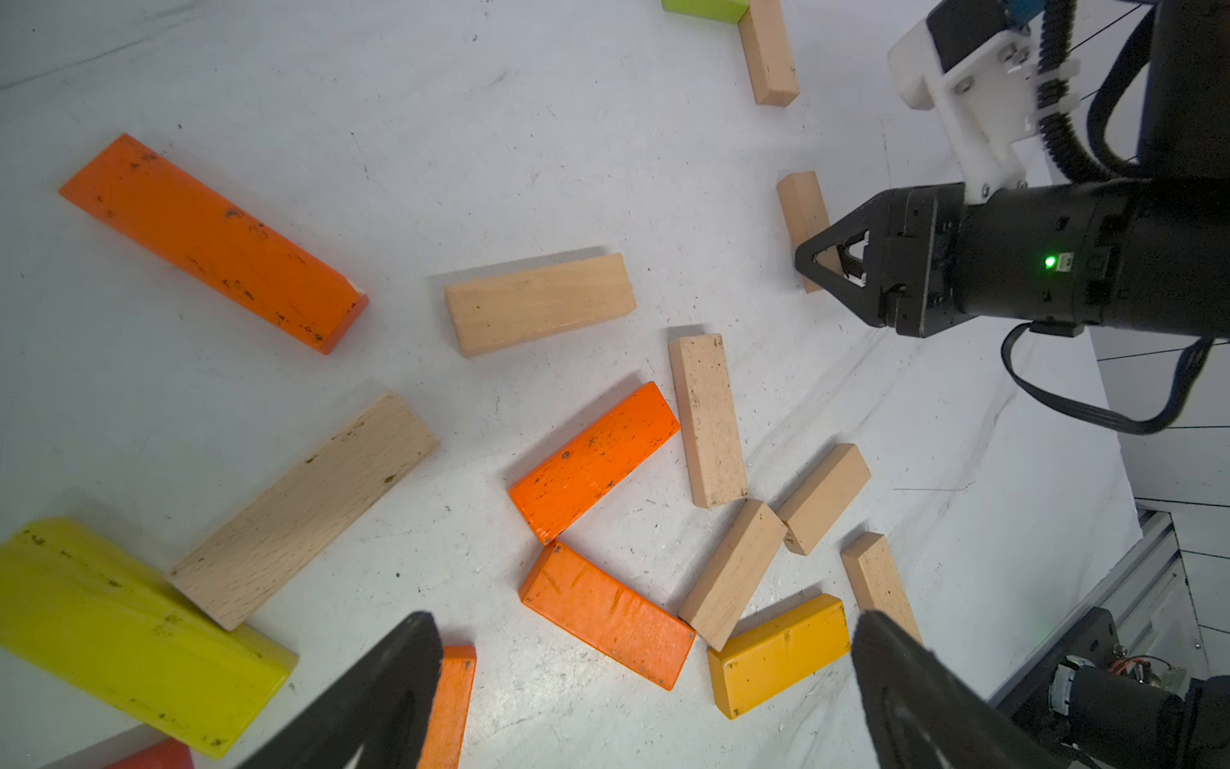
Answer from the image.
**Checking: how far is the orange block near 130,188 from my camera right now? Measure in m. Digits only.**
0.151

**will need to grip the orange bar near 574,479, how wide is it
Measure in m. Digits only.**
0.029

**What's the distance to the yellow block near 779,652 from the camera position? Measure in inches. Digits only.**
9.4

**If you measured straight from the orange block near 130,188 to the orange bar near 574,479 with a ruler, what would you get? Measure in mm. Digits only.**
191

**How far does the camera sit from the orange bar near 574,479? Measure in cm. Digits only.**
20.5

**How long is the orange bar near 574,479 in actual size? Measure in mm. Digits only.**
88

